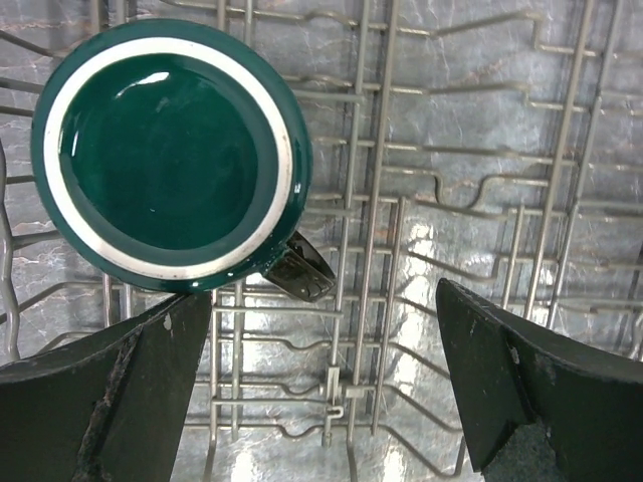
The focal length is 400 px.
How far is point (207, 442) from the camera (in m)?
0.245
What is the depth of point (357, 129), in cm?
20.2
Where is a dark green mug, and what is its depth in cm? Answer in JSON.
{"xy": [173, 151], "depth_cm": 11.5}
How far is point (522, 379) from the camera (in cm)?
8.4
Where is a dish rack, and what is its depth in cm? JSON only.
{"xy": [476, 131], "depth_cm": 21.6}
